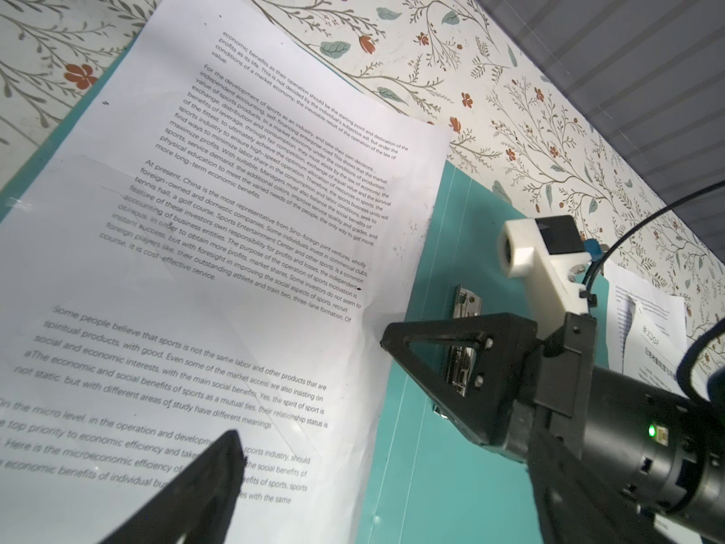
Q: Give the pixel coordinates of the metal clip.
A: (466, 302)
